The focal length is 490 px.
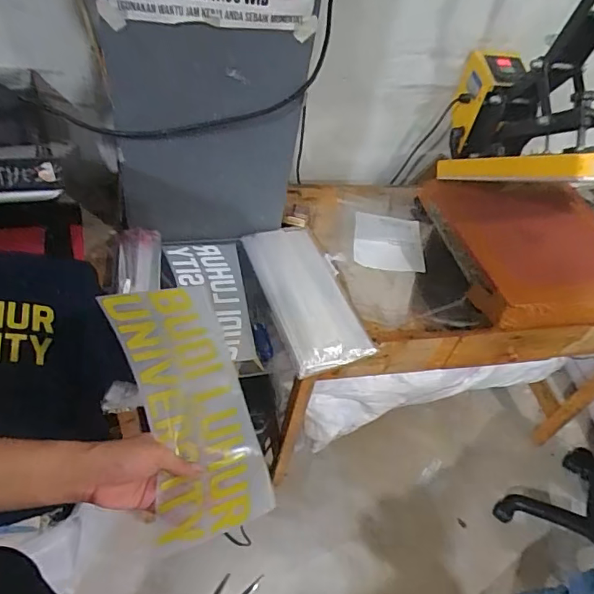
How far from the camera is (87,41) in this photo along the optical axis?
0.86m

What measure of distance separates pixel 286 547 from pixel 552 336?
0.89 metres

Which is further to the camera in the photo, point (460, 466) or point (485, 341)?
point (460, 466)

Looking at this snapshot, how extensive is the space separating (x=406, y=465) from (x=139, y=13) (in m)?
1.39

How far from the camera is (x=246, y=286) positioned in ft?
3.26

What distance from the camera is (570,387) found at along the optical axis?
5.926 feet

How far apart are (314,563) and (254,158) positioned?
107.4 centimetres

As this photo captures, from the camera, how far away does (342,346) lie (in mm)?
895

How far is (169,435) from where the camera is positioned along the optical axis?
1.935 ft

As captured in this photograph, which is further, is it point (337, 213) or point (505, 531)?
point (505, 531)

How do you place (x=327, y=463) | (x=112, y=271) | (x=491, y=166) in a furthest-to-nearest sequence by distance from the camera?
(x=327, y=463) → (x=112, y=271) → (x=491, y=166)

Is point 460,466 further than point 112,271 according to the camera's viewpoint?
Yes

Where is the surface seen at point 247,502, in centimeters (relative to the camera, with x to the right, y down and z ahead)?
(-5.9, 24.4, 58.7)

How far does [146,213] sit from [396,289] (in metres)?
0.56

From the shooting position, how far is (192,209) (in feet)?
3.46

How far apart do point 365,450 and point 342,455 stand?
79 mm

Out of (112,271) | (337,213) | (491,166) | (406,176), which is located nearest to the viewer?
(491,166)

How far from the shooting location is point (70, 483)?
0.51 m

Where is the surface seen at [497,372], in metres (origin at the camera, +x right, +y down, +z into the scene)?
(0.574, 0.215, 1.400)

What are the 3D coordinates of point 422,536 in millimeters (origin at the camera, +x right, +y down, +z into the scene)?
(380, 724, 1479)

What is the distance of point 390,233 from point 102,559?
1130 mm

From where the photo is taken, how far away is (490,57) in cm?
111.6

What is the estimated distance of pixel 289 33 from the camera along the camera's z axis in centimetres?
79.6
